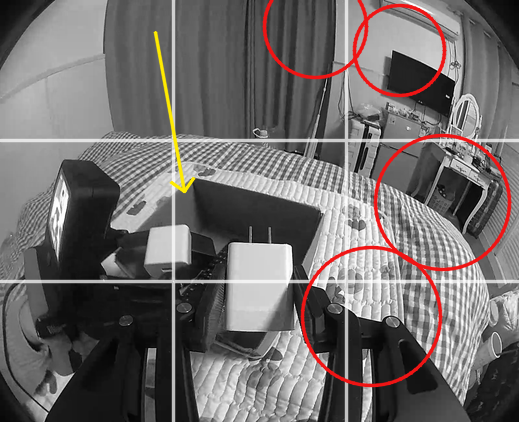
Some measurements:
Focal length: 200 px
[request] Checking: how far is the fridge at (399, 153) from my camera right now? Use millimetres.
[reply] ~1351 millimeters
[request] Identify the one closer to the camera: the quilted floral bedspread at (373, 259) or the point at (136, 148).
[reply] the quilted floral bedspread at (373, 259)
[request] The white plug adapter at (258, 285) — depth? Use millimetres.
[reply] ~102 millimeters
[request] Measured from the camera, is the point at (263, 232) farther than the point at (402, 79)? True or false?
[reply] false
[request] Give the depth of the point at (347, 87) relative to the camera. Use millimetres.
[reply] ~1509 millimeters
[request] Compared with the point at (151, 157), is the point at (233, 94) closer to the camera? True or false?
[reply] false
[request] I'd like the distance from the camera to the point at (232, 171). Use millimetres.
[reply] ~493 millimeters
